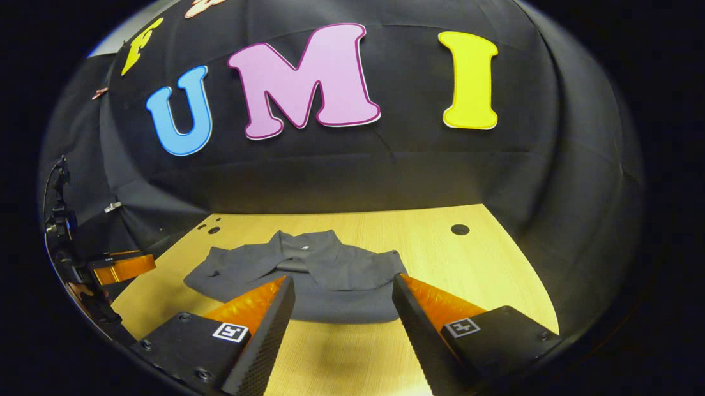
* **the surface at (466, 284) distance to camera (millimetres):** 338
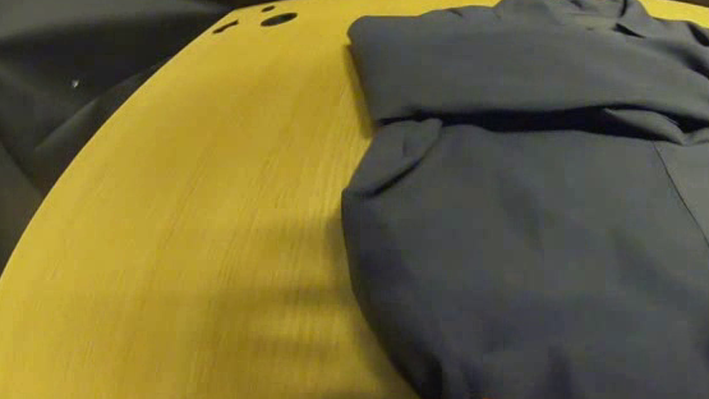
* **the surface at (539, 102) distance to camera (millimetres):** 223
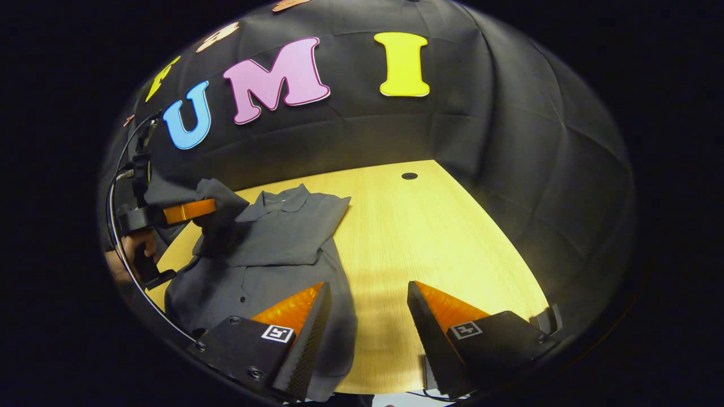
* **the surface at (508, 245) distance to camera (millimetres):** 263
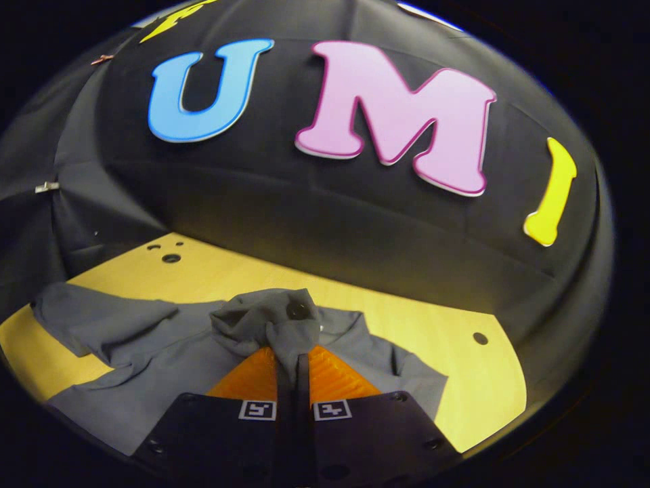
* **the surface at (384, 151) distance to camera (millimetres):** 337
